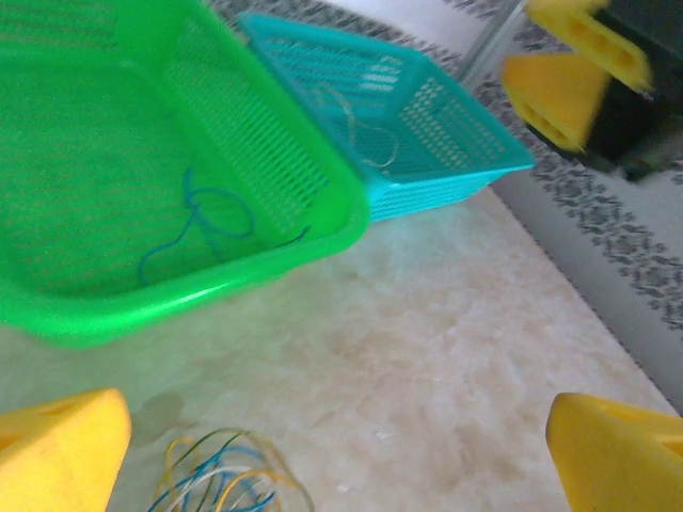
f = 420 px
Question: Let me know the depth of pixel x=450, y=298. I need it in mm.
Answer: Approximately 461 millimetres.

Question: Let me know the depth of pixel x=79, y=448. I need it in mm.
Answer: Approximately 78 millimetres.

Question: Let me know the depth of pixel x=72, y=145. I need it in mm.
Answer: Approximately 349 millimetres.

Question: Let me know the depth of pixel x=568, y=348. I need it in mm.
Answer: Approximately 504 millimetres.

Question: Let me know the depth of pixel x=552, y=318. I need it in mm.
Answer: Approximately 530 millimetres.

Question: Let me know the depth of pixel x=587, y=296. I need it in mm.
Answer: Approximately 668 millimetres.

